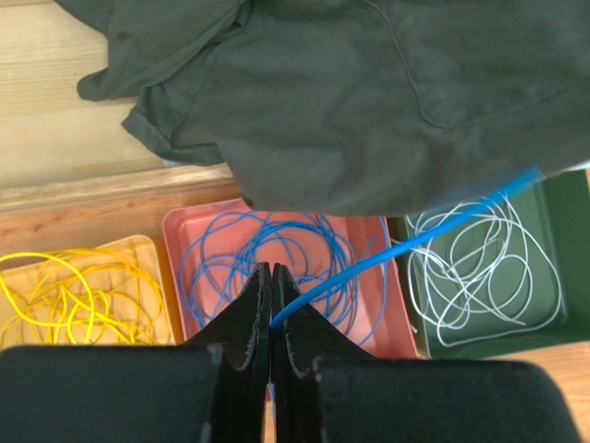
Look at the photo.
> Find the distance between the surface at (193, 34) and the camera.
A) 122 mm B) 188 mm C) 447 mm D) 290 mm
D
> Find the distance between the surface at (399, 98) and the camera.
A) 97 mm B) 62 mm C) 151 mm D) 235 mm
D
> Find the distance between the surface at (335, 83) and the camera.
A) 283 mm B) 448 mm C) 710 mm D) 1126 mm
A
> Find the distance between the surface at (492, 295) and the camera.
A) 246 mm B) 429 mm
B
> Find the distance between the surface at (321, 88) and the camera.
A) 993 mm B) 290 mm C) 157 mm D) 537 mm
B
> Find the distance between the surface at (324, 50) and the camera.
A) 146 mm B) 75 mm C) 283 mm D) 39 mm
C
